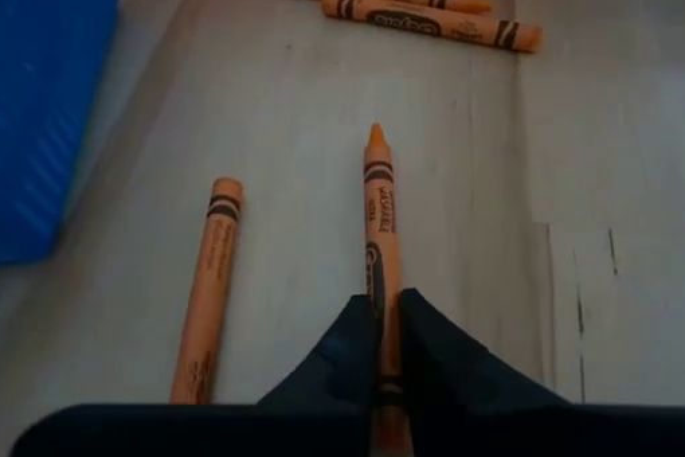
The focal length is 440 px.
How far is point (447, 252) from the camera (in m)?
0.107
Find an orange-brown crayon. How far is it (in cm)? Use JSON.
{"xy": [208, 293], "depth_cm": 10.0}
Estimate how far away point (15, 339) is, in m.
0.103
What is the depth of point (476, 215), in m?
0.112
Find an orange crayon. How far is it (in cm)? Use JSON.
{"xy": [382, 235], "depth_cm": 10.4}
